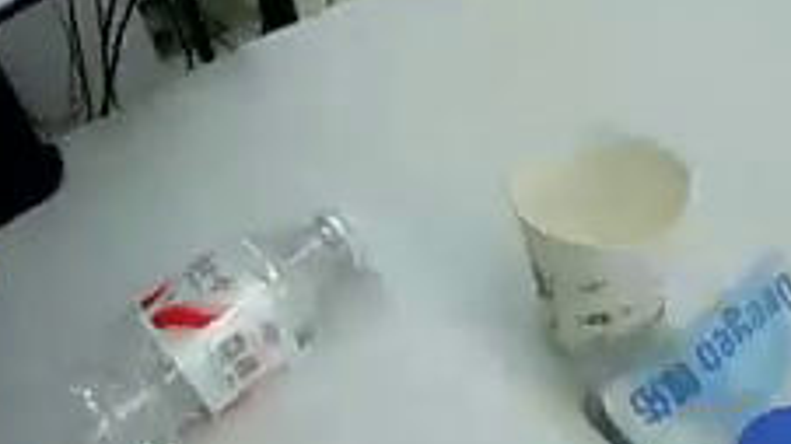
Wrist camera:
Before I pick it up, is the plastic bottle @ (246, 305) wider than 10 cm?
Nope.

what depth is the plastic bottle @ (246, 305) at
Approx. 30.0 cm.

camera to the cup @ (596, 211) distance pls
Approx. 27.1 cm.

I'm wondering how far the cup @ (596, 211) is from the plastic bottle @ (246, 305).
Approx. 14.7 cm.

